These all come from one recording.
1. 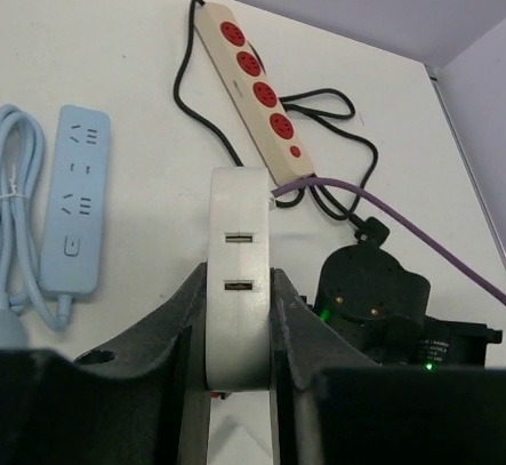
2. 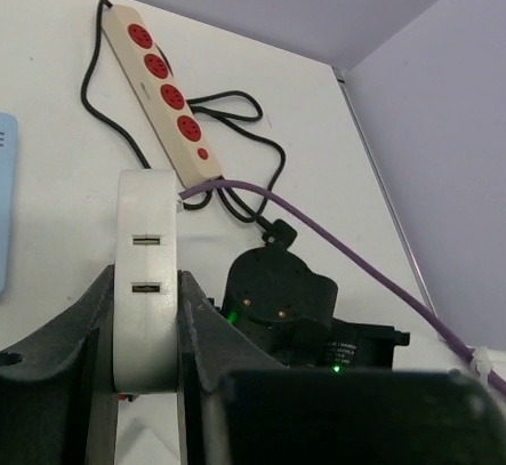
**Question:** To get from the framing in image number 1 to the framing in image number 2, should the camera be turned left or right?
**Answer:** right

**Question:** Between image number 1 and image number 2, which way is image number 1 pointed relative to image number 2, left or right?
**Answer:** left

